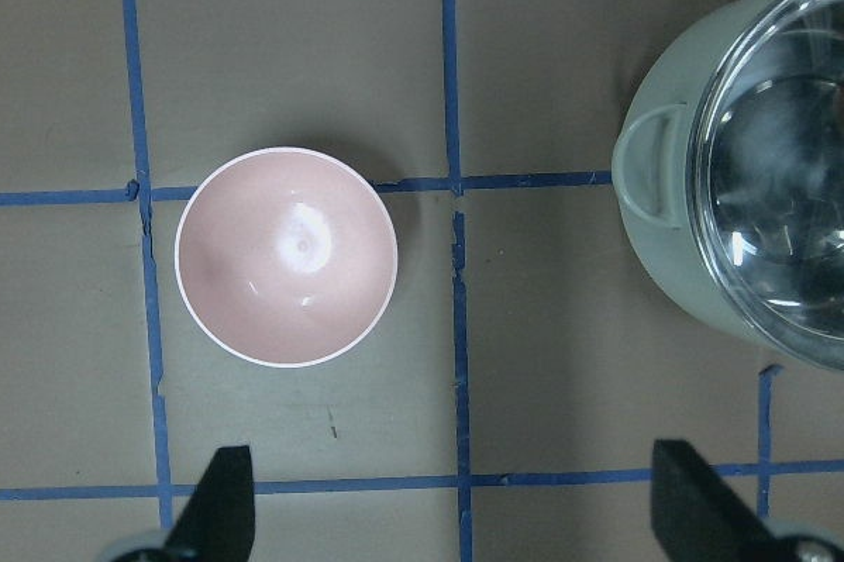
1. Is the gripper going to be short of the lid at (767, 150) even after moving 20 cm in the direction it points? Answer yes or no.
yes
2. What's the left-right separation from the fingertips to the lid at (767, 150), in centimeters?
24.1 right
